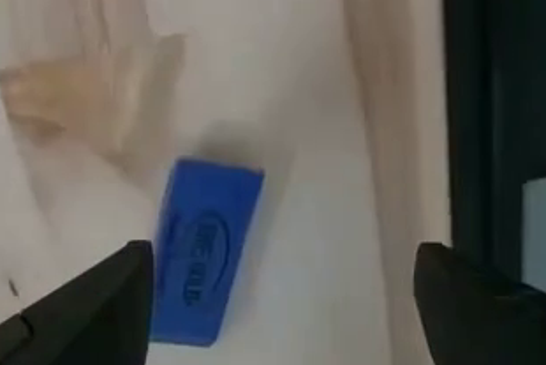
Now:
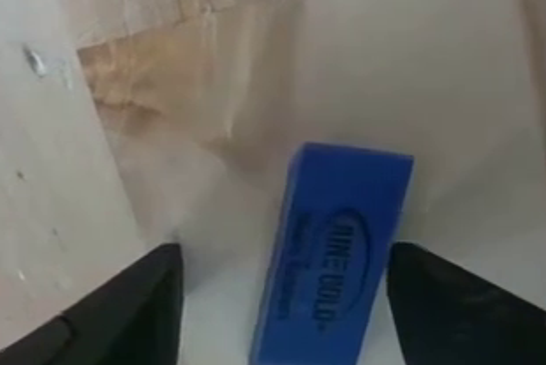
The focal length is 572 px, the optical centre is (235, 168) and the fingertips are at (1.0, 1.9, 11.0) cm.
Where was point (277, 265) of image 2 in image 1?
[157, 255]
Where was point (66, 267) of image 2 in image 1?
out of view
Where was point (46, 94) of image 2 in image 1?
out of view
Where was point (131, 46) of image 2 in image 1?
[41, 71]
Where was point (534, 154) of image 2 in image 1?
[361, 171]
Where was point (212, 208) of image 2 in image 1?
[105, 207]
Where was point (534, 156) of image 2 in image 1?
[361, 172]
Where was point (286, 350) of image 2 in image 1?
[163, 323]
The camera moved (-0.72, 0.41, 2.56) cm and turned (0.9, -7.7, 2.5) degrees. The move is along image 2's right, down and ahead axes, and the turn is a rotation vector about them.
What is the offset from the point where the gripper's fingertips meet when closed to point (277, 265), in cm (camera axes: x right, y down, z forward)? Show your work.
In image 1: (157, 255)
Lens distortion: small
With the camera's turn undone = (157, 255) rotated by (-0.9, 7.7, -2.5) degrees = (238, 265)
Shift in x = 238 - 277 = -39 px
Pixels from centre = 238 - 235 = 3 px
Depth = (focal length * move right - pixels from centre * move ahead) / shift = (572 * (-0.72) - 3 * 2.56) / (-39) = (-411.84 - 7.68) / (-39) = -419.52 / (-39) = 10.8 cm
Right of the camera = (x - centre x) * depth / focal length = (277 - 235) * 10.8 / 572 = 0.8 cm
Down from the camera = (y - centre y) * depth / focal length = (265 - 168) * 10.8 / 572 = 1.8 cm
From the fingertips = (right, down, depth) - fingertips = (0.8, 1.8, 10.8) - (1.0, 1.9, 11.0) = (-0.2, -0.1, -0.2) cm
Is that point where the fingertips would close? yes
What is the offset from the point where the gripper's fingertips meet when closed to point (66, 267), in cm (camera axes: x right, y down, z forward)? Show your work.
In image 1: out of view, so can't triangulate
Depth ≈ 10.8 cm
Right of the camera = (x - centre x) * depth / focal length = (66 - 235) * 10.8 / 572 = -3.2 cm
Down from the camera = (y - centre y) * depth / focal length = (267 - 168) * 10.8 / 572 = 1.9 cm
From the fingertips = (right, down, depth) - fingertips = (-3.2, 1.9, 10.8) - (1.0, 1.9, 11.0) = (-4.2, 0.0, -0.2) cm
Is that point where the fingertips would close? maybe
